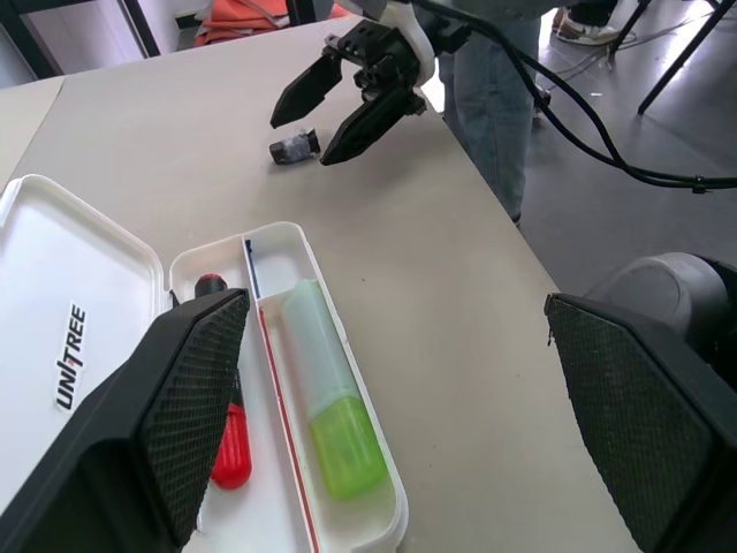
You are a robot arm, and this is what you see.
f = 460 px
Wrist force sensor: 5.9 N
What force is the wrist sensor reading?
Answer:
The wrist force sensor reads 5.9 N.
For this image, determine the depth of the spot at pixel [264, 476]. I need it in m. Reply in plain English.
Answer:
The spot at pixel [264, 476] sits about 0.198 m away.
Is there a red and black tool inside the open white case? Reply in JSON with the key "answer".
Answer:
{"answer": "yes"}
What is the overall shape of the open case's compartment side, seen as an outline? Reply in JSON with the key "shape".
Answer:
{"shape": "rounded rectangle"}
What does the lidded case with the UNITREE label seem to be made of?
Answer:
White plastic
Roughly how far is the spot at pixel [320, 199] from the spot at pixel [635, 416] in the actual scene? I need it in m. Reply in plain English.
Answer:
The distance is about 0.291 m.
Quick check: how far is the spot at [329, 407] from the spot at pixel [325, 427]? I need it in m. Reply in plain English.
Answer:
Estimated: 0.010 m.
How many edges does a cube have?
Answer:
Twelve edges
